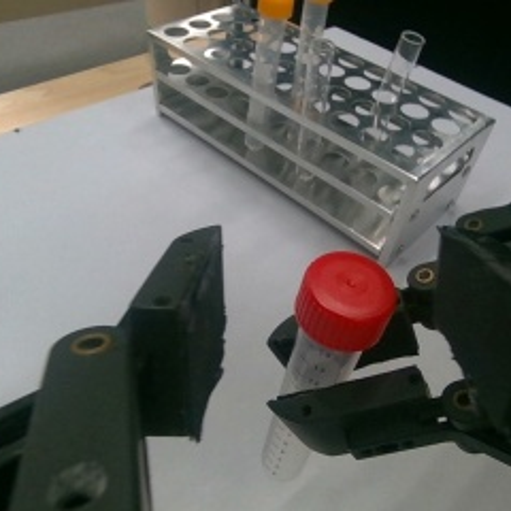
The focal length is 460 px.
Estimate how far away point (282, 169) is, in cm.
33.5
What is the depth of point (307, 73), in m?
0.32
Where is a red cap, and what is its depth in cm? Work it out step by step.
Location: (348, 299)
Opposite edges: (302, 279), (386, 321)
Apparent size = √((386 − 302)² + (321 − 279)²) = 94 px
Actual size ≈ 2.0 cm
Depth = focal length × actual size ÷ apparent size = 460 × 2.0 ÷ 94 = 9.8 cm
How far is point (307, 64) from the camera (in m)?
0.33
